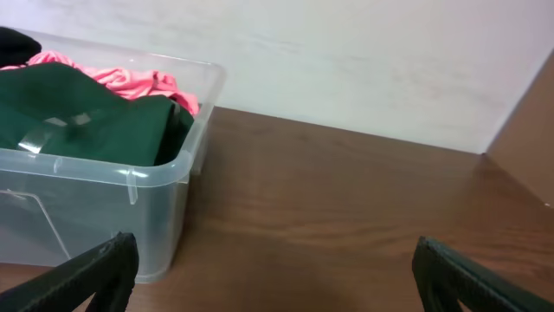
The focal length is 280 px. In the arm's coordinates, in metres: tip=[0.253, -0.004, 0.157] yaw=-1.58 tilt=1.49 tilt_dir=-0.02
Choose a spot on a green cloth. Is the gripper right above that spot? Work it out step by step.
Green cloth: pixel (62, 113)
Going straight down, the gripper lands: below the image
Error right in the image ≈ -0.164 m
Error up in the image ≈ 0.136 m
Image right, in the arm's axes = (cos(yaw), sin(yaw)) = (cos(-1.58), sin(-1.58)) = (-0.009, -1.000)
Image up, in the arm's axes = (-sin(yaw), cos(yaw)) = (1.000, -0.009)
Move = error right * image right + error up * image up = -0.164 * (-0.009, -1.000) + 0.136 * (1.000, -0.009) = (0.137, 0.163) m
Goal = tip + move = (0.253, -0.004) + (0.137, 0.163) = (0.390, 0.159) m
Length of the move = sqrt(0.137^2 + 0.163^2) = 0.213 m
Lined up (within 0.02 m)? 0.213 >= 0.02, so no
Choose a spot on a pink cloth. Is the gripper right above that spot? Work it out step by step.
Pink cloth: pixel (133, 85)
Going straight down, the gripper lands: below the image
Error right in the image ≈ -0.158 m
Error up in the image ≈ 0.247 m
Image right, in the arm's axes = (cos(yaw), sin(yaw)) = (cos(-1.58), sin(-1.58)) = (-0.009, -1.000)
Image up, in the arm's axes = (-sin(yaw), cos(yaw)) = (1.000, -0.009)
Move = error right * image right + error up * image up = -0.158 * (-0.009, -1.000) + 0.247 * (1.000, -0.009) = (0.248, 0.156) m
Goal = tip + move = (0.253, -0.004) + (0.248, 0.156) = (0.501, 0.152) m
Length of the move = sqrt(0.248^2 + 0.156^2) = 0.293 m
Lined up (within 0.02 m)? 0.293 >= 0.02, so no
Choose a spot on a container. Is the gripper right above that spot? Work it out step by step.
Container: pixel (74, 200)
Going straight down, the gripper lands: below the image
Error right in the image ≈ -0.128 m
Error up in the image ≈ 0.081 m
Image right, in the arm's axes = (cos(yaw), sin(yaw)) = (cos(-1.58), sin(-1.58)) = (-0.009, -1.000)
Image up, in the arm's axes = (-sin(yaw), cos(yaw)) = (1.000, -0.009)
Move = error right * image right + error up * image up = -0.128 * (-0.009, -1.000) + 0.081 * (1.000, -0.009) = (0.082, 0.127) m
Goal = tip + move = (0.253, -0.004) + (0.082, 0.127) = (0.335, 0.123) m
Length of the move = sqrt(0.082^2 + 0.127^2) = 0.151 m
Lined up (within 0.02 m)? 0.151 >= 0.02, so no
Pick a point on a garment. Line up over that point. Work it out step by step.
Garment: pixel (20, 47)
Going straight down, the gripper lands: below the image
Error right in the image ≈ -0.277 m
Error up in the image ≈ 0.249 m
Image right, in the arm's axes = (cos(yaw), sin(yaw)) = (cos(-1.58), sin(-1.58)) = (-0.009, -1.000)
Image up, in the arm's axes = (-sin(yaw), cos(yaw)) = (1.000, -0.009)
Move = error right * image right + error up * image up = -0.277 * (-0.009, -1.000) + 0.249 * (1.000, -0.009) = (0.251, 0.275) m
Goal = tip + move = (0.253, -0.004) + (0.251, 0.275) = (0.504, 0.271) m
Length of the move = sqrt(0.251^2 + 0.275^2) = 0.372 m
Lined up before moving (within 0.02 m)? 0.372 >= 0.02, so no
